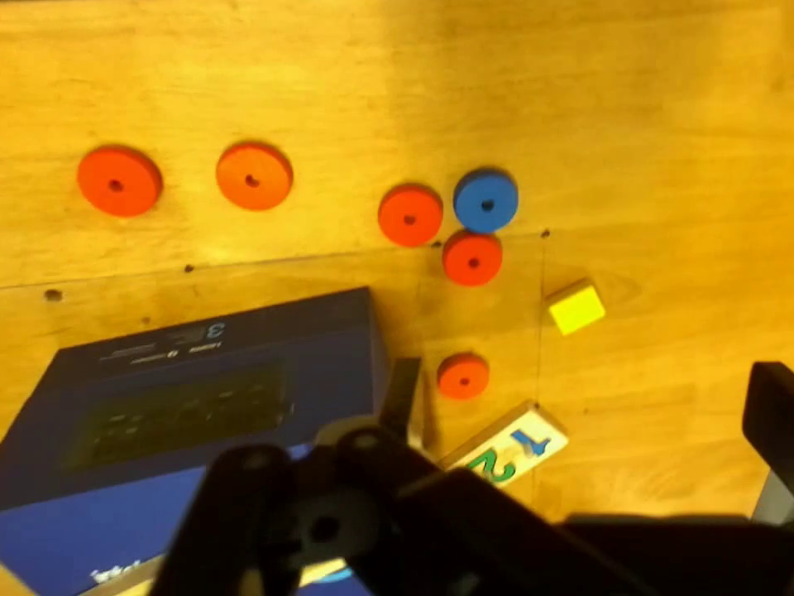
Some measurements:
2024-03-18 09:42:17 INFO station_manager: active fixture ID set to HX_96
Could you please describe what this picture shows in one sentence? Several round discs with holes in the middle, a small block, a numbered wooden piece and a large box lie on a wooden surface, with dark gripper parts in front.
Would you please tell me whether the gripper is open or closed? The gripper appears to be open.
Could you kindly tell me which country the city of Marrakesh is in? Marrakesh is in Morocco.
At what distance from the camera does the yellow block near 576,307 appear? 403mm
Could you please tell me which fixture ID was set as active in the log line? The ID is HX_96.
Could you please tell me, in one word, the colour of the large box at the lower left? Blue
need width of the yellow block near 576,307 35mm
